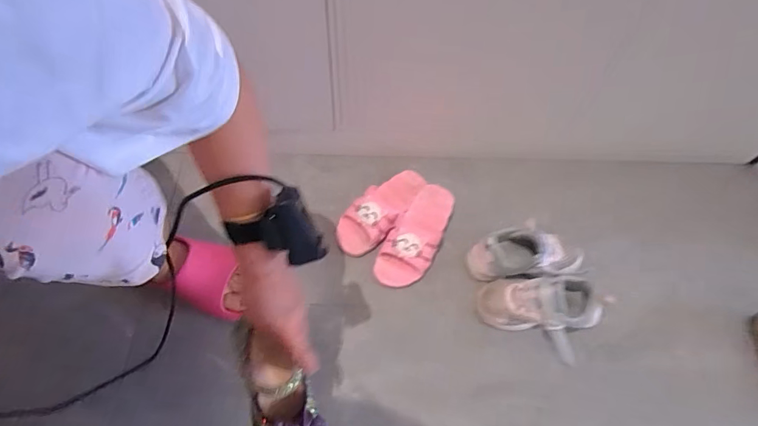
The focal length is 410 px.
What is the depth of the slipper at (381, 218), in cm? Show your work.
Edge pixels: (410, 169), (344, 252)
Physical span parallel to the image plane ≈ 18.8 cm
Span in pixels = √((410 − 344)² + (252 − 169)²) = 106 px
Depth = focal length × physical span ÷ span in pixels = 410 × 18.8 ÷ 106 = 72.7 cm
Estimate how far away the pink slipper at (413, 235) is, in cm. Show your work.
Edge pixels: (447, 189), (386, 286)
Physical span parallel to the image plane ≈ 19.6 cm
Span in pixels = √((447 − 386)² + (286 − 189)²) = 115 px
Depth = focal length × physical span ÷ span in pixels = 410 × 19.6 ÷ 115 = 69.9 cm
